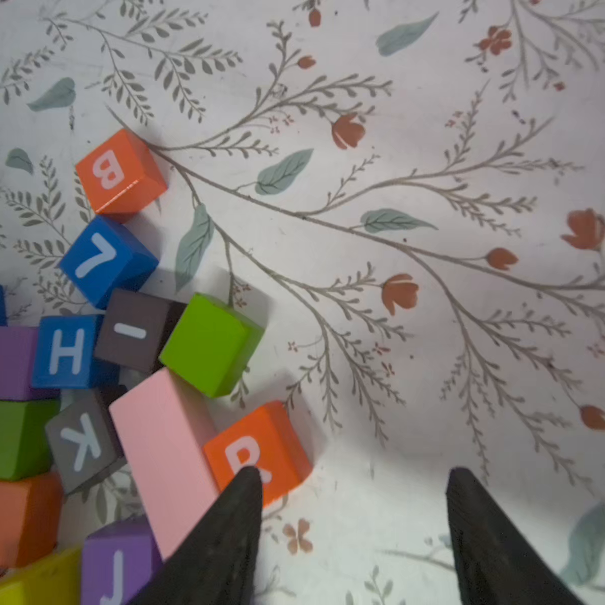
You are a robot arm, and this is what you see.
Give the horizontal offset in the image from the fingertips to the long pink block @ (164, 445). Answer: Approximately 74 mm to the left.
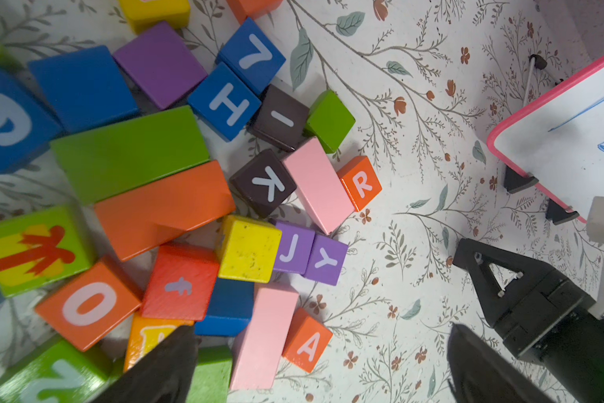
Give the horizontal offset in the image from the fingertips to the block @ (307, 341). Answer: Approximately 14 mm to the left.
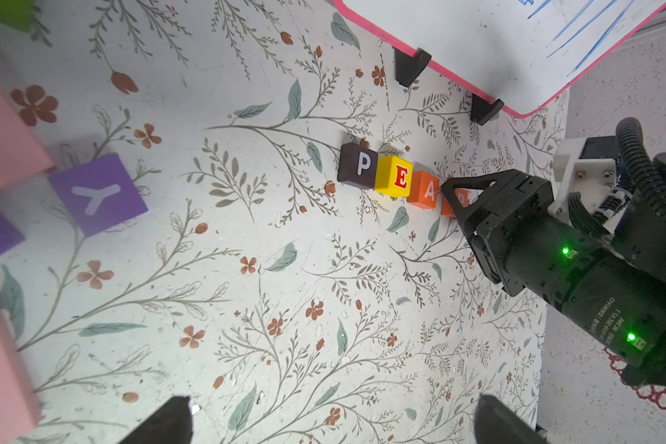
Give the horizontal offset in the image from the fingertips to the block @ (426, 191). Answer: Approximately 87 mm to the right.
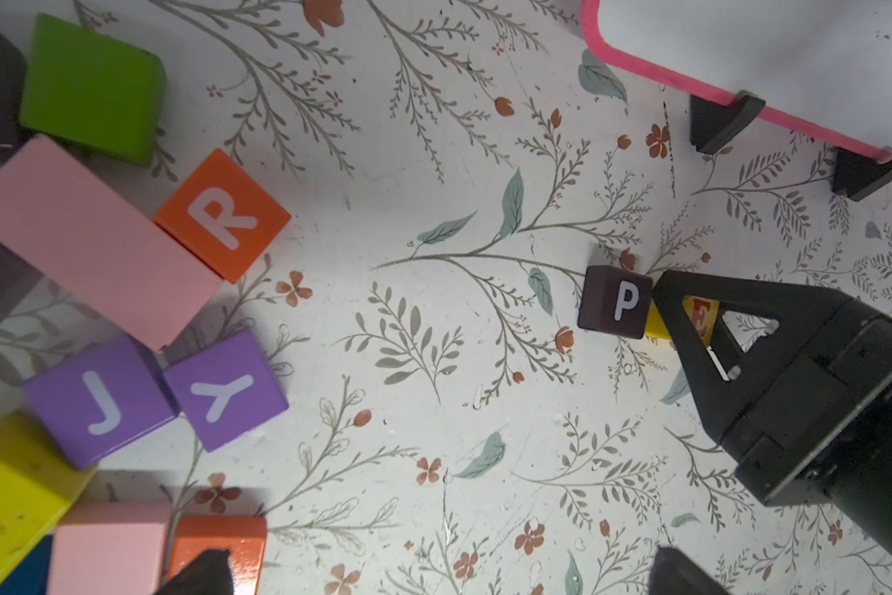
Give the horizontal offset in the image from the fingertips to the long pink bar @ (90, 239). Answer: Approximately 107 mm to the left.
